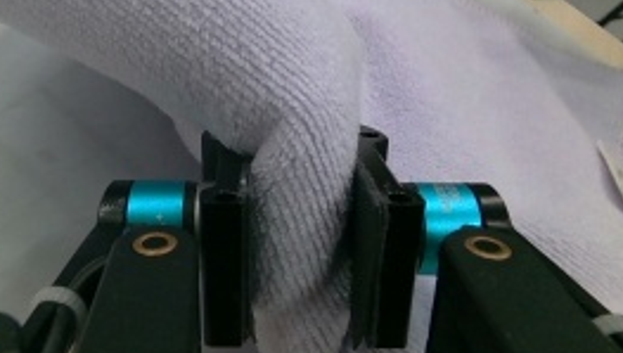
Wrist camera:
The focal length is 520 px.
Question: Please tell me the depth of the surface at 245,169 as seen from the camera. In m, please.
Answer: Approximately 0.085 meters.

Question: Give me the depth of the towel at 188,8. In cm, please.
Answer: About 8.0 centimeters.

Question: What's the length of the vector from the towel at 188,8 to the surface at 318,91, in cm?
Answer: approx 2.5 centimeters

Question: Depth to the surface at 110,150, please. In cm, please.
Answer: Roughly 12.8 centimeters from the viewpoint.

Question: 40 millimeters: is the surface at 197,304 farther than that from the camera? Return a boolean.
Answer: True

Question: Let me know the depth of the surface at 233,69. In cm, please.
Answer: Its depth is about 8.2 centimeters.

